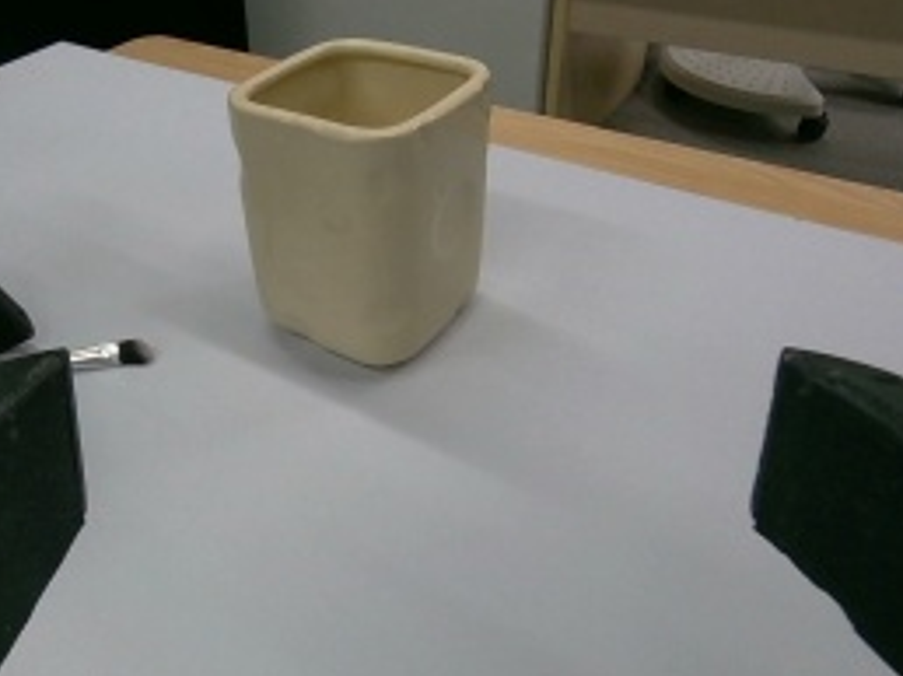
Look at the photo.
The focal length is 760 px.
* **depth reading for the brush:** 33.6 cm
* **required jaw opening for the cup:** 9.6 cm
